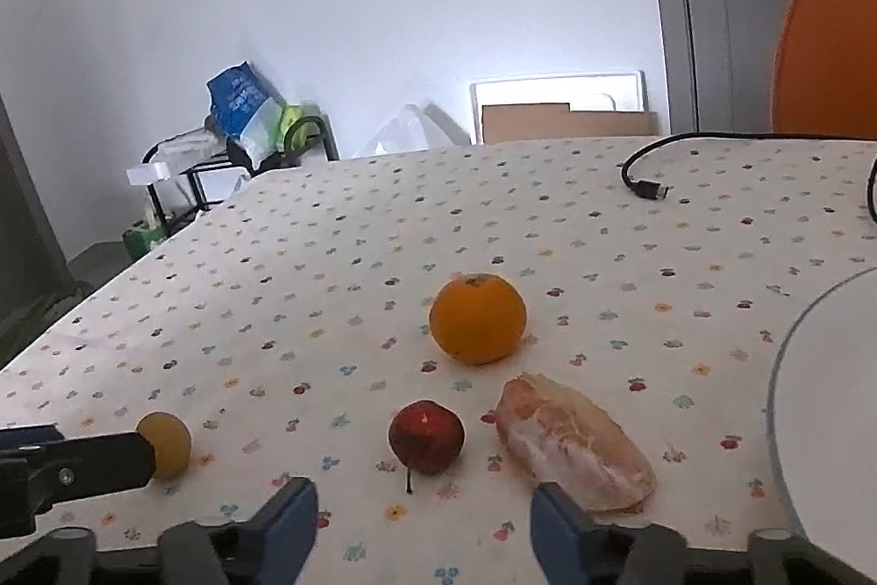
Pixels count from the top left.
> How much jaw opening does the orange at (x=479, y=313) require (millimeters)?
40 mm.
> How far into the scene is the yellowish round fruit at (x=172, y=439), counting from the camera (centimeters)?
24.4 cm.
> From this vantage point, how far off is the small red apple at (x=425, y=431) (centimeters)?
21.6 cm.
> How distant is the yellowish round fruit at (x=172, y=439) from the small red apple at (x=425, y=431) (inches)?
4.1 in.
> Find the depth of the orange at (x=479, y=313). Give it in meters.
0.260 m.
